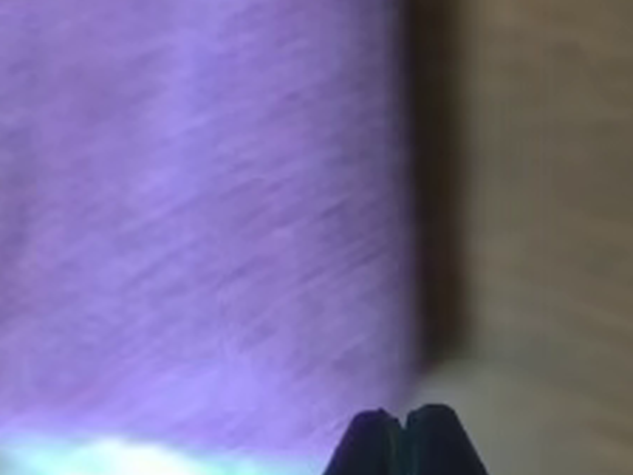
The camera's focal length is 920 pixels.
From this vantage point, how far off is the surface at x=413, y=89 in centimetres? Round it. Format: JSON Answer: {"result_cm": 19}
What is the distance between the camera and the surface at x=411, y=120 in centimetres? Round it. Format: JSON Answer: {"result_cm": 20}
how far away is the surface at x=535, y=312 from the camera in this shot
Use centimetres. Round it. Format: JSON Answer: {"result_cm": 20}
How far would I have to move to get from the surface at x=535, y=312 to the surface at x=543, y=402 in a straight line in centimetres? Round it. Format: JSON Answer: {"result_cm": 2}
